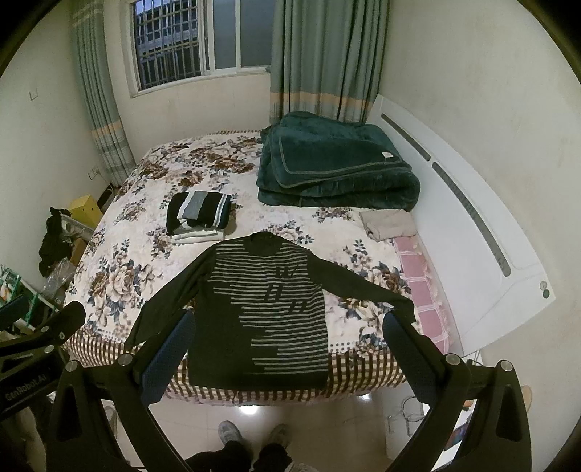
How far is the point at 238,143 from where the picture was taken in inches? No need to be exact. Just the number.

57

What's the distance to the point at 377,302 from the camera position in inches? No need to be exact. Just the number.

31

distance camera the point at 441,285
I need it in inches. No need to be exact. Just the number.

33

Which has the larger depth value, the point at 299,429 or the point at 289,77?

point at 289,77

